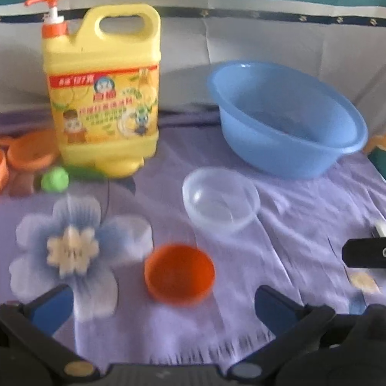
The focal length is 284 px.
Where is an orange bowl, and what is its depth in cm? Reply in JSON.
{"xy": [179, 273], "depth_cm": 28.0}
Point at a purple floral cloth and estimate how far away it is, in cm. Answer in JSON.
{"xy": [294, 240], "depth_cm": 32.6}
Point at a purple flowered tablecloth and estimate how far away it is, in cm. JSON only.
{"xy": [167, 212], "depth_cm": 35.1}
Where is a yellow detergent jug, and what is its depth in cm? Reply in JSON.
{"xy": [105, 87], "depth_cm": 32.2}
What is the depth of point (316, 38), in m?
0.407
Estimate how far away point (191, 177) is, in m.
0.337
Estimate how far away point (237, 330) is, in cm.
25.1
